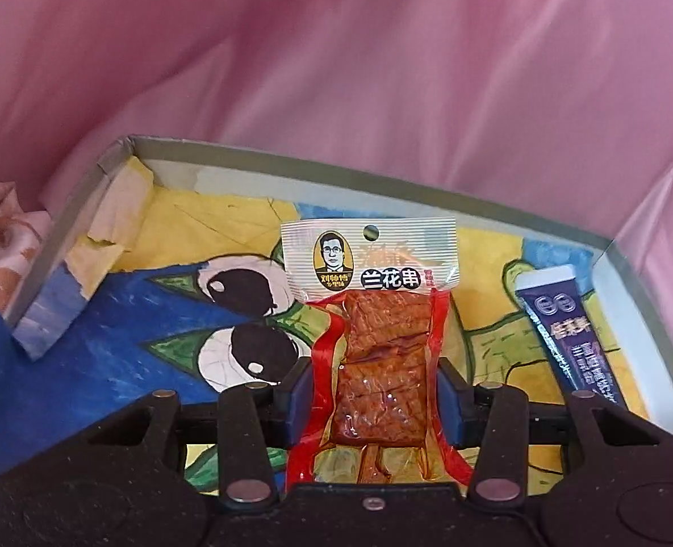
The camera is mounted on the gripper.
Input: Tell me the distance from the viewpoint to the surface at x=451, y=251. (Unit: millimeters)
Output: 165 millimetres, roughly.
Input: distance from camera to the surface at x=24, y=394 (millimeters)?
Output: It's 126 millimetres away.
Input: Does the gap between the lens and the surface at x=161, y=531 exceed 21 millimetres? (yes/no)
Output: yes
Input: Please tell me whether the surface at x=609, y=347 or the surface at x=120, y=264 is farther from the camera.
Output: Farther: the surface at x=609, y=347
Input: Less than 300 millimetres between the lens and the surface at x=54, y=384? (yes/no)
Output: yes
Input: How far does the camera sit from the surface at x=58, y=163 (millimeters)?
Output: 219 millimetres from the camera.
Input: Can you estimate how far the surface at x=24, y=394 is from the surface at x=58, y=163 (millimeters)?
Output: About 157 millimetres apart.
